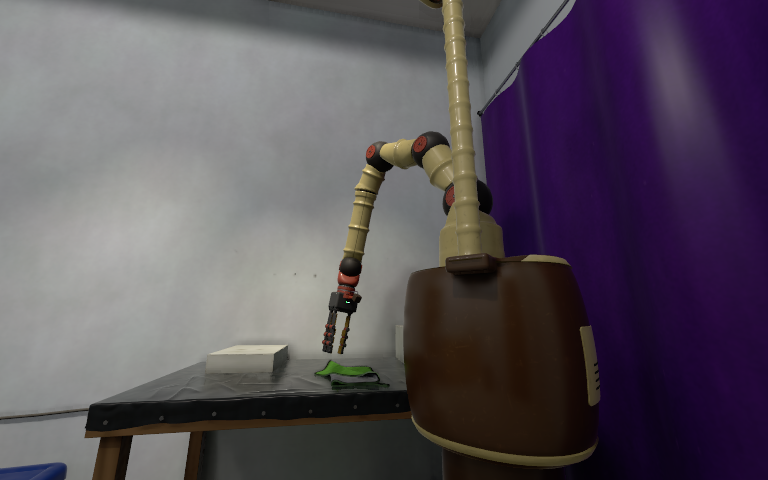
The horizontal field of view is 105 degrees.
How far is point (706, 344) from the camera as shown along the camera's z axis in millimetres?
681

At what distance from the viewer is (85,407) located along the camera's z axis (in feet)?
3.815

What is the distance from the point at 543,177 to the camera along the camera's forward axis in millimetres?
1226

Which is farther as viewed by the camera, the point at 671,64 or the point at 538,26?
the point at 538,26

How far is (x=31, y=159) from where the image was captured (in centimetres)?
133.3

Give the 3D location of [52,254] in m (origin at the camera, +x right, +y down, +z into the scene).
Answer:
(-1.406, 0.062, 1.263)

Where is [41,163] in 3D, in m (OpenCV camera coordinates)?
(-1.539, -0.344, 1.337)

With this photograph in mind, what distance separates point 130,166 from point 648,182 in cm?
201.7

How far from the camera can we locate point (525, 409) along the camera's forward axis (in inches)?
18.97

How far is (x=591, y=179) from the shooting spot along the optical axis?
105.7cm

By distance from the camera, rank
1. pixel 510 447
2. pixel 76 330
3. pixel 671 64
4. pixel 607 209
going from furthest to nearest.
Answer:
pixel 76 330 → pixel 607 209 → pixel 671 64 → pixel 510 447

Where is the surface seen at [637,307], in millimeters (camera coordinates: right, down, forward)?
(738, 196, 866)

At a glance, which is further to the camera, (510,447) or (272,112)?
(272,112)

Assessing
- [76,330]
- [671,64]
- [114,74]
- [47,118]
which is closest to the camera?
[671,64]

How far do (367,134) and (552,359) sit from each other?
1470 mm

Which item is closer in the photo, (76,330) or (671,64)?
(671,64)

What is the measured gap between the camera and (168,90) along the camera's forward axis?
4.999 ft

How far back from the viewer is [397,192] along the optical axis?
1.625 metres

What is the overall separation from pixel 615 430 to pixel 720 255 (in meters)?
0.598

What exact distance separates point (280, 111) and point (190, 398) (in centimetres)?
140.2

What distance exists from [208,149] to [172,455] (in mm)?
1343

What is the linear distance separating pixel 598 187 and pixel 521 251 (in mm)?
454

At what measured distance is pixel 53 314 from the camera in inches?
47.80
